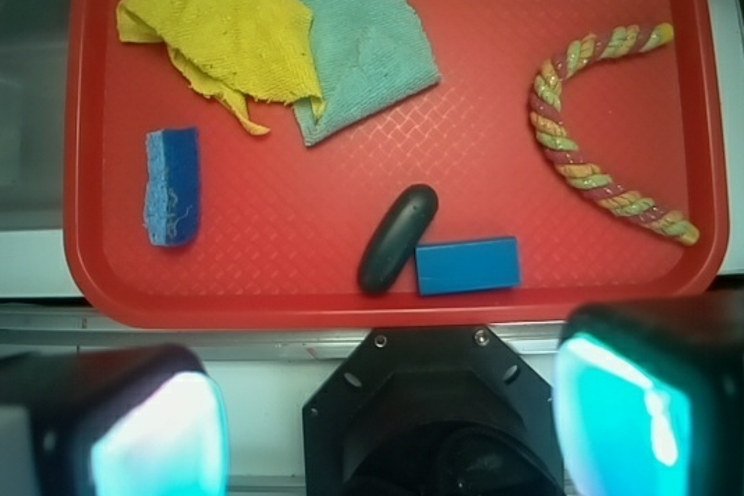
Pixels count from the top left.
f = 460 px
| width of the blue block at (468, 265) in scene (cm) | 2.9 |
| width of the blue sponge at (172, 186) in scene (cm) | 2.9 |
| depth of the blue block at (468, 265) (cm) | 26.3 |
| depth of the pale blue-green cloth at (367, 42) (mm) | 276 |
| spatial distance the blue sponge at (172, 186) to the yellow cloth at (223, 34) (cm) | 9.3 |
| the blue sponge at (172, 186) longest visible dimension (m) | 0.068 |
